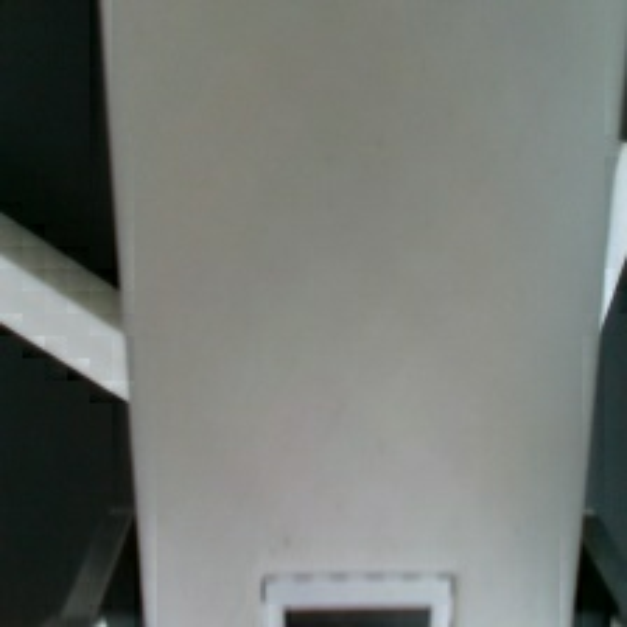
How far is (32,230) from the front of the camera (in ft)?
0.781

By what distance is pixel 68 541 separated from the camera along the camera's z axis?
276 millimetres

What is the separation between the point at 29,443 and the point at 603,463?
0.361m

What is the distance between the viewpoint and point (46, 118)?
23.1cm

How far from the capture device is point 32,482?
0.266 metres

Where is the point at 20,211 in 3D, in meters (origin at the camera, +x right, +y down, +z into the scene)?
(-0.159, -0.029, 0.237)

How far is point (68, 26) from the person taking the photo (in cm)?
22.5

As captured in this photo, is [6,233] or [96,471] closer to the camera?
[6,233]

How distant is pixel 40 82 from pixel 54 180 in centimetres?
2.8

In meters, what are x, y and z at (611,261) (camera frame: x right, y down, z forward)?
(0.159, -0.014, 0.240)

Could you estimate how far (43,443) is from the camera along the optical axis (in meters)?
0.263

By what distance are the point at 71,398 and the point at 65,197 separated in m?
0.068

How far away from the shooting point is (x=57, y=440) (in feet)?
0.865

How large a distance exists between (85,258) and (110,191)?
0.026 meters

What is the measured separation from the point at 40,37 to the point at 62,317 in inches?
3.18

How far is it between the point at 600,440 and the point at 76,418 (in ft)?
1.081

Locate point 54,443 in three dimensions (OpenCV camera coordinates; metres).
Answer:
(-0.157, 0.045, 0.264)

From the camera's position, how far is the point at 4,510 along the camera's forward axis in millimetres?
267

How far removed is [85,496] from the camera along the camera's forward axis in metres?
0.273
